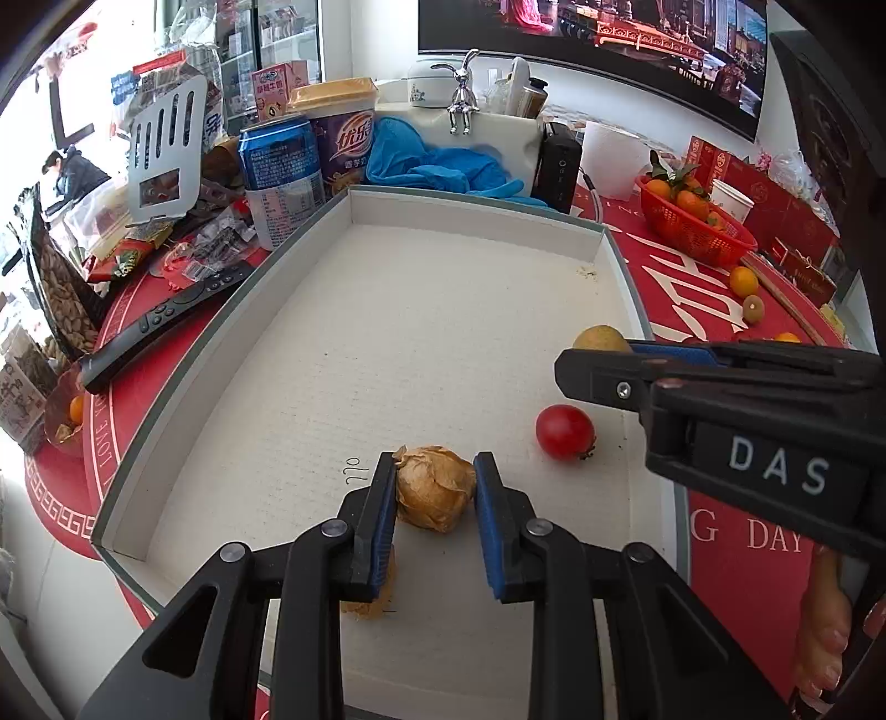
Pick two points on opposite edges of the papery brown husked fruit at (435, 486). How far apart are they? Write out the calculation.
Physical size ≈ 2.9 cm
Opposite edges: (433, 445), (438, 532)
Size in the image = sqrt((438 - 433)^2 + (532 - 445)^2) = 87 px
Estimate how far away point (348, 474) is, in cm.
13.0
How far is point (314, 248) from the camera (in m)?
0.22
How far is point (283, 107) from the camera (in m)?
0.22
